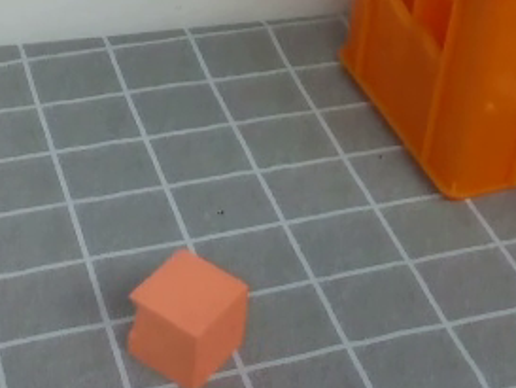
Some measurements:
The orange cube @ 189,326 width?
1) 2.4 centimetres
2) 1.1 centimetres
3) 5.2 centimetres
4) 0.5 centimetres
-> 3
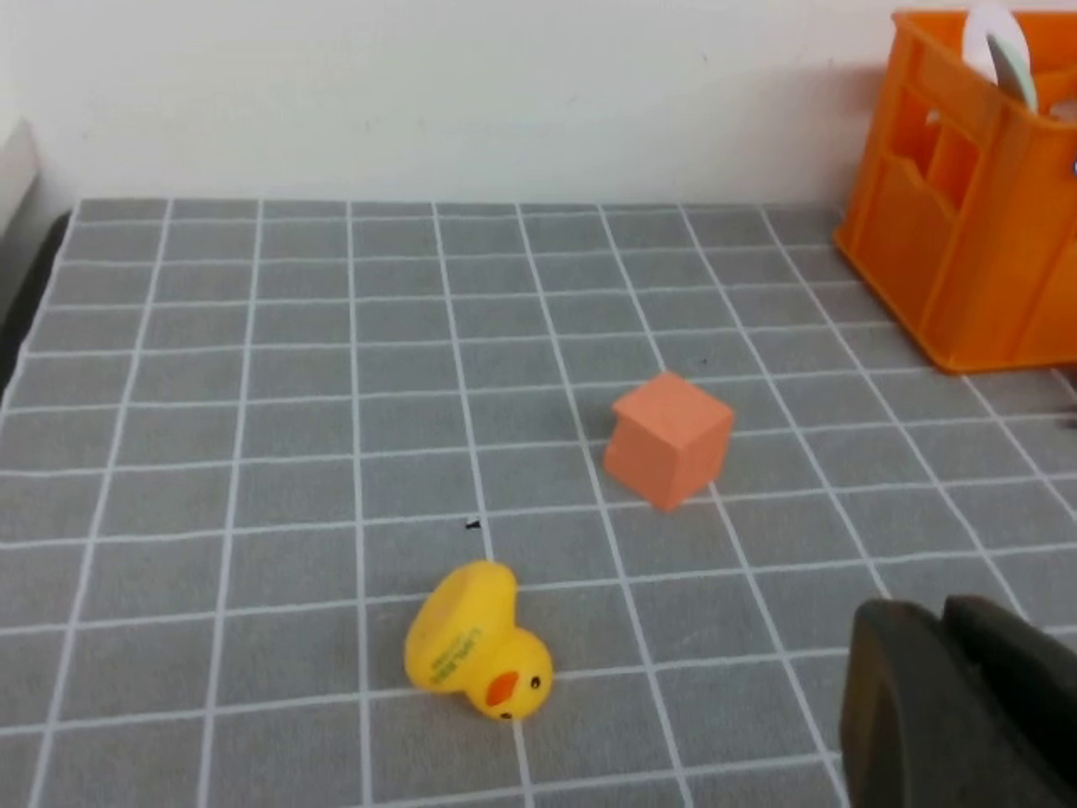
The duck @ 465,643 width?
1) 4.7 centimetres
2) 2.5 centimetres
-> 1
